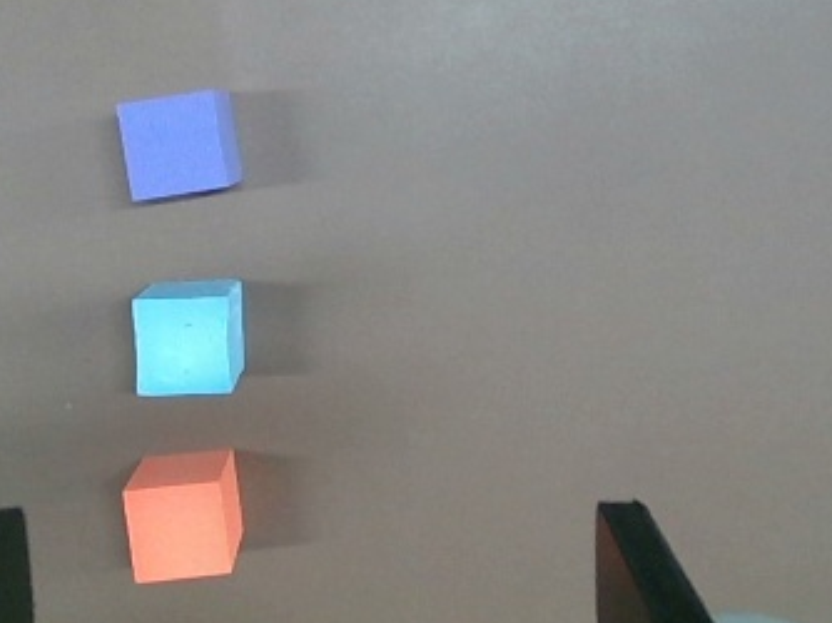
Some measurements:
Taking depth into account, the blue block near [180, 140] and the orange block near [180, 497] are 223 millimeters apart.
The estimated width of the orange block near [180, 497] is 70 millimeters.
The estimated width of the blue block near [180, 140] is 66 millimeters.
